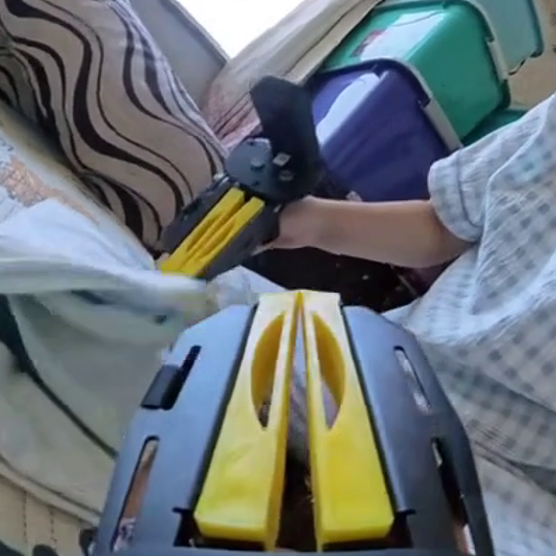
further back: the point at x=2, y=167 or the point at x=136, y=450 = The point at x=2, y=167.
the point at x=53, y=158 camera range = 638 millimeters.
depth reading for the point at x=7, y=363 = 179 millimeters.
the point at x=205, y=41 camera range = 1127 millimeters.
